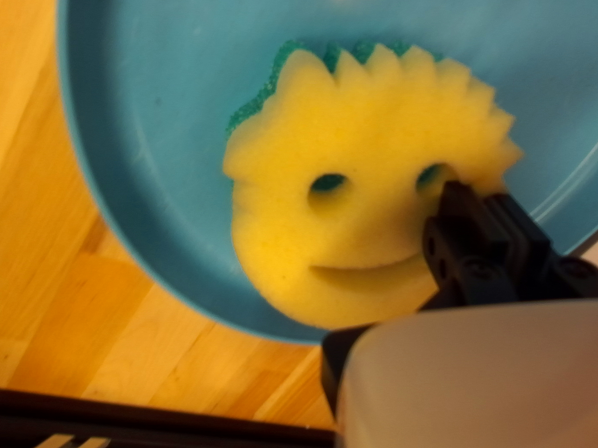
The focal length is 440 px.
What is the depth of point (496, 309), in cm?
7.9
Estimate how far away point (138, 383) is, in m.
0.24
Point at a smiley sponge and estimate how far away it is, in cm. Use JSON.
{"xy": [367, 136], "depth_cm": 13.2}
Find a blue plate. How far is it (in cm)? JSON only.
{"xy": [156, 124], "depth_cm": 15.3}
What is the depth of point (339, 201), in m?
0.15
